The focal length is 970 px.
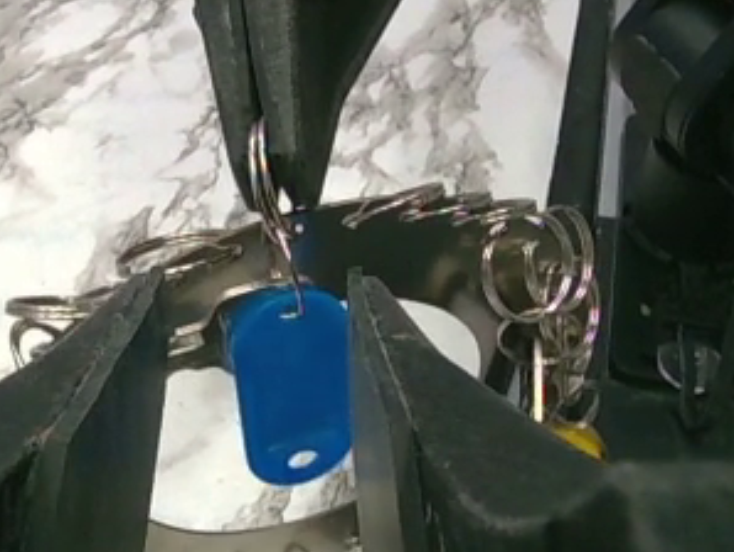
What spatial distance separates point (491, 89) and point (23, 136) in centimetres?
28.9

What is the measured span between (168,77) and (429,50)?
6.80 inches

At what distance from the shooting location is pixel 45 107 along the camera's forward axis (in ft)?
1.897

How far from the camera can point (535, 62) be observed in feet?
2.062

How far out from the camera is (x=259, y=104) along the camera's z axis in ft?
0.524

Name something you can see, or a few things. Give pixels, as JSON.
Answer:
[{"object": "blue-capped key", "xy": [291, 390]}, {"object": "toothed band", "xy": [451, 223]}, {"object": "small split ring", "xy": [269, 193]}]

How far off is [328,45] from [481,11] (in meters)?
0.520

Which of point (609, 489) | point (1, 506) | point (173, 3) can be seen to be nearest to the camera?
point (609, 489)

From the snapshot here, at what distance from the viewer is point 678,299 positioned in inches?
18.87

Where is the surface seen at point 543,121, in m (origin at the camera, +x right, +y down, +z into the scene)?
(0.105, -0.094, 0.584)

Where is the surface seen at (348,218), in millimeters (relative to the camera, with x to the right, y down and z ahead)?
(-4, -11, 182)

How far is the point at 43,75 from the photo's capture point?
23.66 inches

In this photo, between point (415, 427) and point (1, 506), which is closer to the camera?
point (1, 506)

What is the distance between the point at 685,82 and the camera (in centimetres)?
40.5

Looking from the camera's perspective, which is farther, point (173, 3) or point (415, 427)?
point (173, 3)

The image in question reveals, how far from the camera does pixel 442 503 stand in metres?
0.069

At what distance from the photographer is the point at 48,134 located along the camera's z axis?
0.559 m

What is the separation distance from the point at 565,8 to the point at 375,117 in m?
0.189
